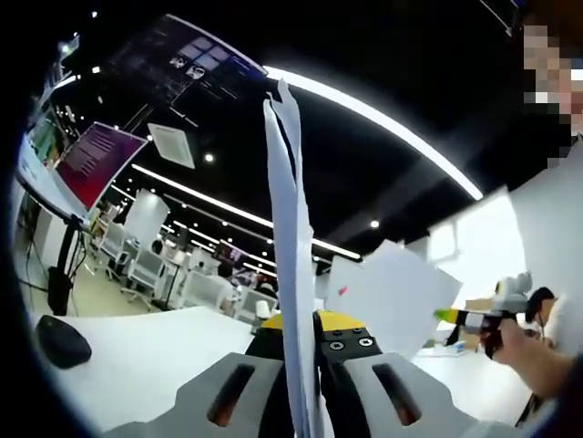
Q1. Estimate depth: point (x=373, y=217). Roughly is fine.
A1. 3.46 metres

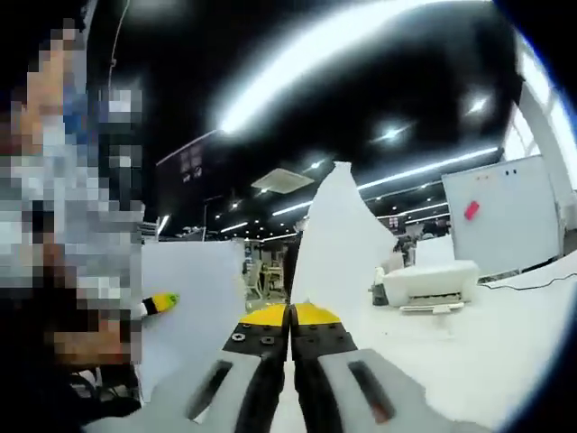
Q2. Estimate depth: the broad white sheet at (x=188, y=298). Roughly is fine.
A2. 0.27 metres

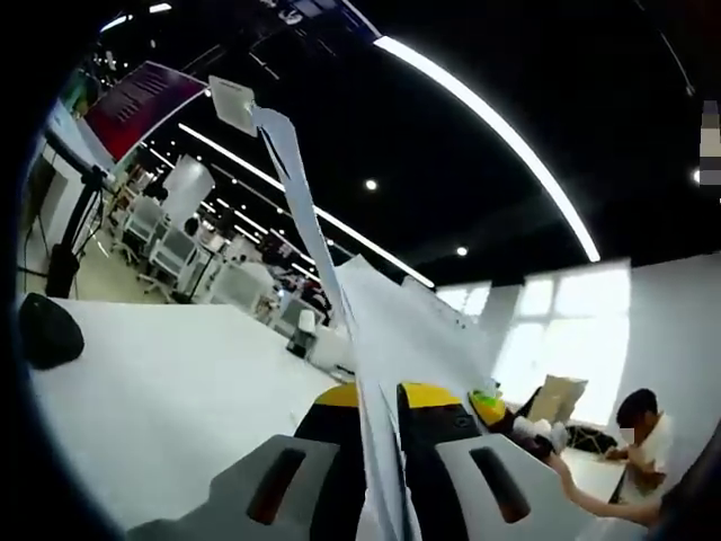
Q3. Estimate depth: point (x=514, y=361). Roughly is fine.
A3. 2.49 metres

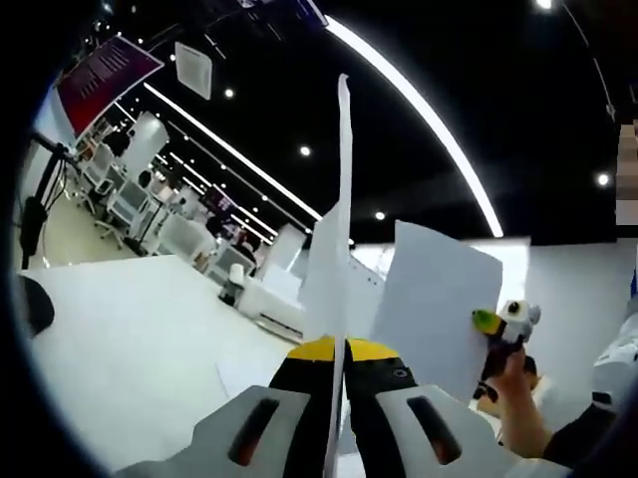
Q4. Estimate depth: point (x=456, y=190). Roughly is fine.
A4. 2.39 metres

